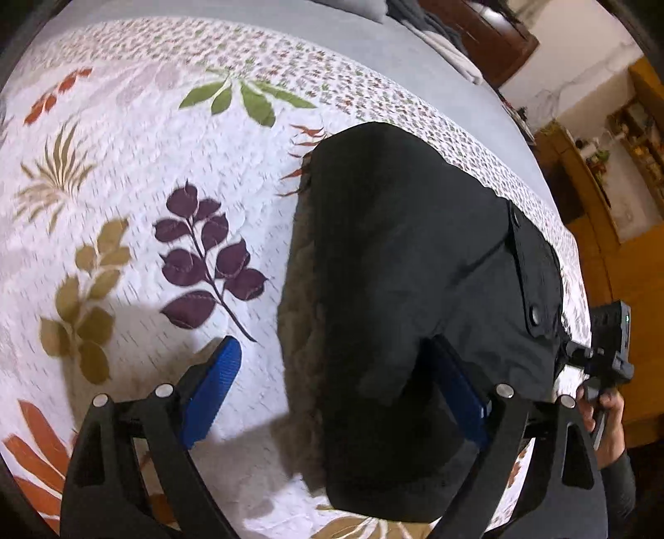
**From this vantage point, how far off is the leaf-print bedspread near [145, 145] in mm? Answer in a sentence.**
Judging by eye, the leaf-print bedspread near [145, 145] is 127 millimeters from the camera.

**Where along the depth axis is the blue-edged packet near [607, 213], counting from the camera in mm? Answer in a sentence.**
The camera can't see the blue-edged packet from here.

